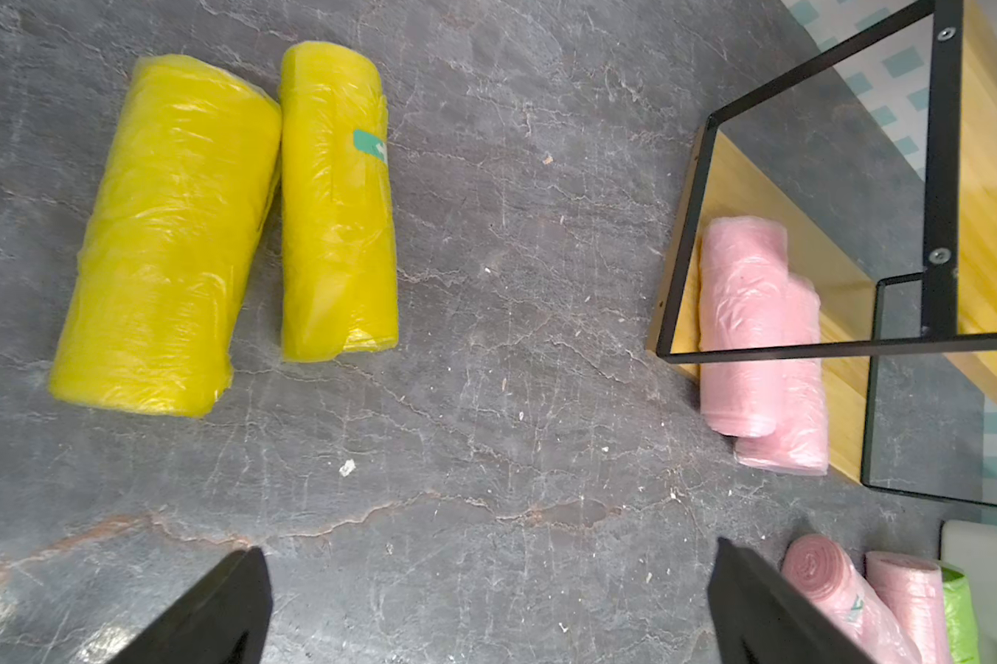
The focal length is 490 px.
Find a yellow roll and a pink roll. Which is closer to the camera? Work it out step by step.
Yellow roll: pixel (188, 179), depth: about 19.2 cm
Pink roll: pixel (743, 244), depth: about 35.5 cm
Compare the depths: 19.2 < 35.5
Answer: yellow roll
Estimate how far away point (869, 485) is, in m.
0.46
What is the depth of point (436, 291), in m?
0.29
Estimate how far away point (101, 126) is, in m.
0.22
